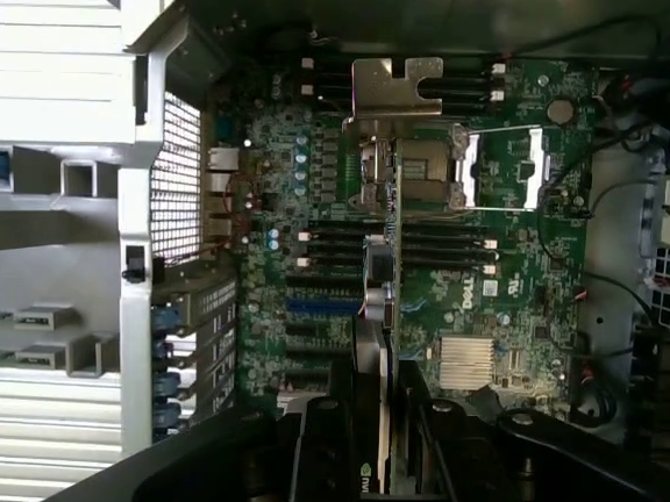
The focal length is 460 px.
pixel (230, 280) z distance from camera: 36.1 cm
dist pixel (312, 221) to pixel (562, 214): 20.0 cm
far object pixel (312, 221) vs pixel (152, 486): Pixel (312, 221)
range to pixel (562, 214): 36.4 cm
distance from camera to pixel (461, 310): 37.7 cm
